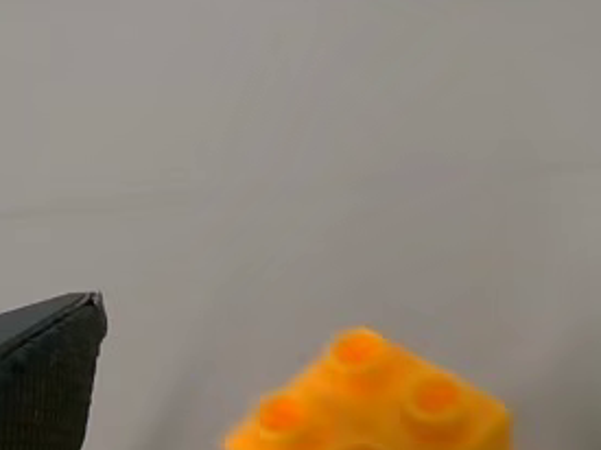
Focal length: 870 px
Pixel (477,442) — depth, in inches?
5 inches
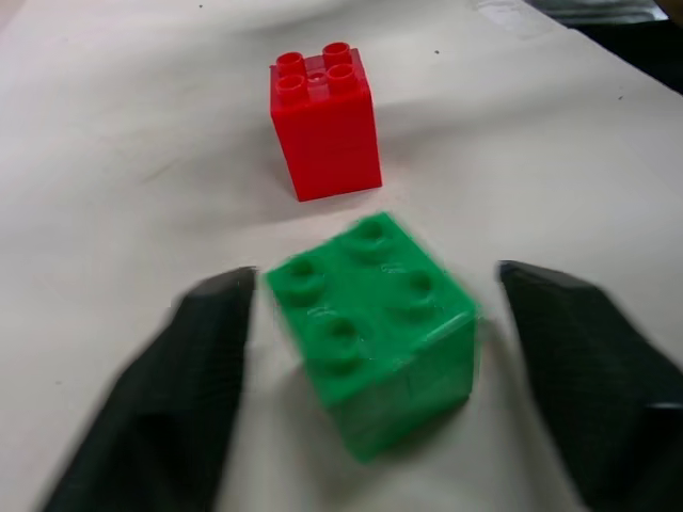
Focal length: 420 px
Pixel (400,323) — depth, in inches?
3 inches
